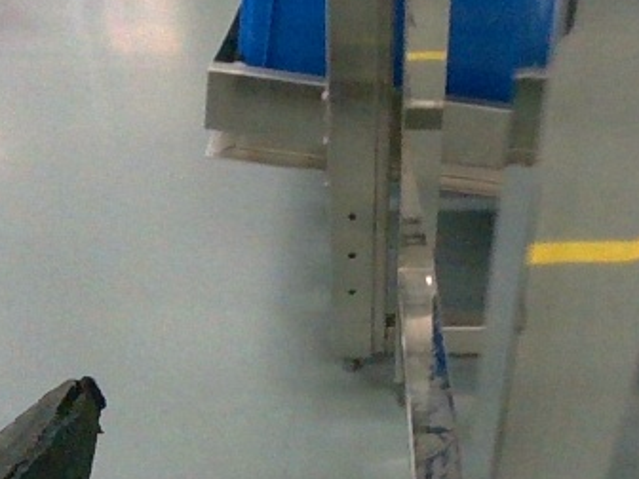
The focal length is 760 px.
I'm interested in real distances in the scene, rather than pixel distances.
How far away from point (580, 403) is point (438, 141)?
523 mm

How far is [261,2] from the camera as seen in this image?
80.9cm

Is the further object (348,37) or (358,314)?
(358,314)

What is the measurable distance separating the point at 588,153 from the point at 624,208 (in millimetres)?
16

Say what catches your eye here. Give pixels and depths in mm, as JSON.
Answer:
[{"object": "steel rack post", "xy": [367, 40], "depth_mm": 720}]

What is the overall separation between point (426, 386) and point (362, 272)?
9.07 inches

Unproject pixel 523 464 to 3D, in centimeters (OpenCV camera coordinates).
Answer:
(6.6, 7.3, 24.7)

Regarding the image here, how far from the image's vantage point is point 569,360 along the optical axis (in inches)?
8.24

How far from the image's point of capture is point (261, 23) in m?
0.821

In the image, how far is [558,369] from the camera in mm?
215

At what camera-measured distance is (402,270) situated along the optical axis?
0.779m

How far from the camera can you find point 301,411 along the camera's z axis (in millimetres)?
889

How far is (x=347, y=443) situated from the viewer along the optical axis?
848 millimetres

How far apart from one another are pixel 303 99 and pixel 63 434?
0.733 m

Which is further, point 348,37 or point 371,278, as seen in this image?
point 371,278

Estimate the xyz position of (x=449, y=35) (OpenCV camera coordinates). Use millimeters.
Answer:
(141, -223, 823)

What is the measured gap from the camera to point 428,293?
0.752 m
